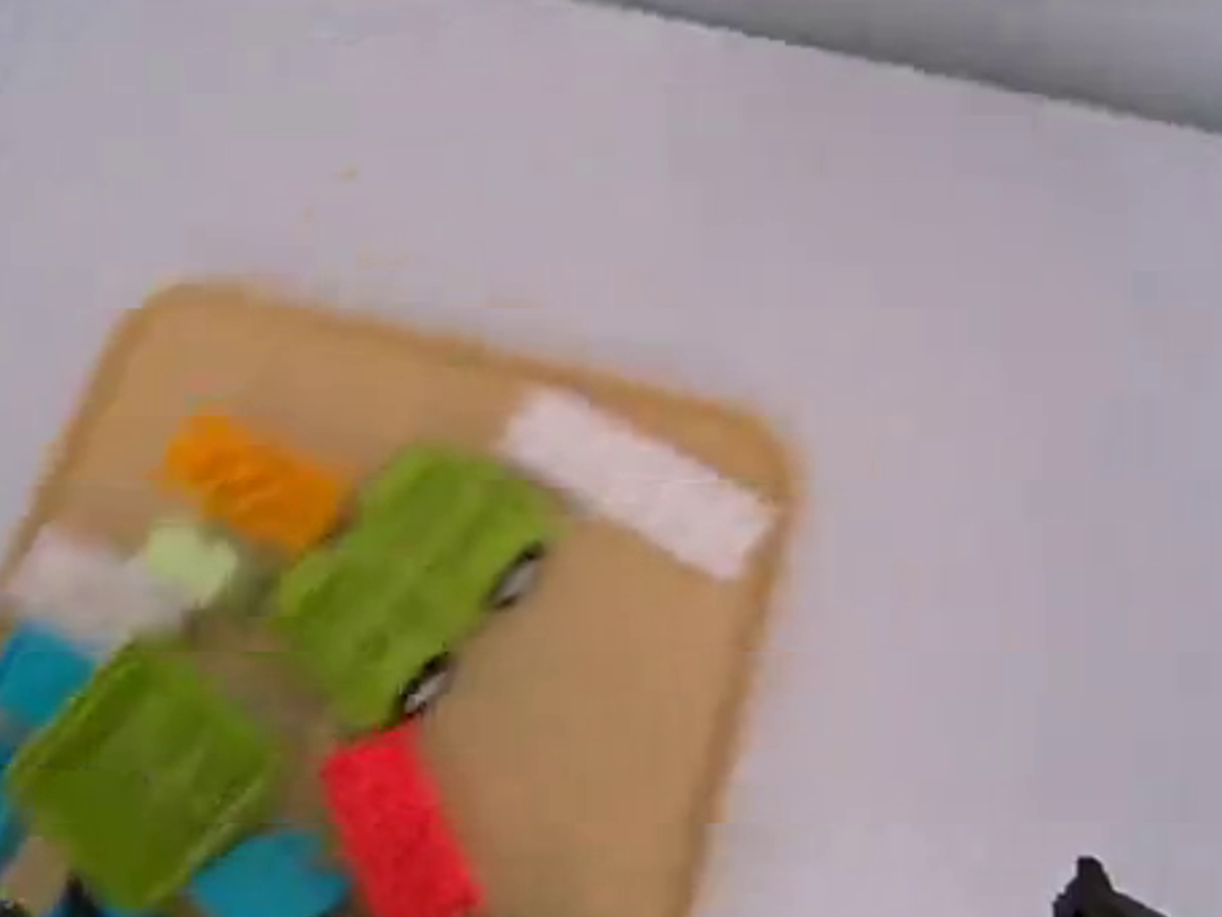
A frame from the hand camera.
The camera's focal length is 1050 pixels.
Is the pixel column number of the orange block at (253, 483) lower than that of the image's centre column?
A) no
B) yes
=> B
Which way should the green hollow block at (148, 776) slide to get farther from the centre of the photo, left or right?
A) right
B) left
=> B
If this image were a map with north pointing up, which of the orange block at (253, 483) or the green hollow block at (148, 776) would lie further north?
A) the orange block
B) the green hollow block
=> A
Measuring distance in pixels from the image's bottom edge, which of the green hollow block at (148, 776) or the orange block at (253, 483) is farther?
A) the orange block
B) the green hollow block
=> A
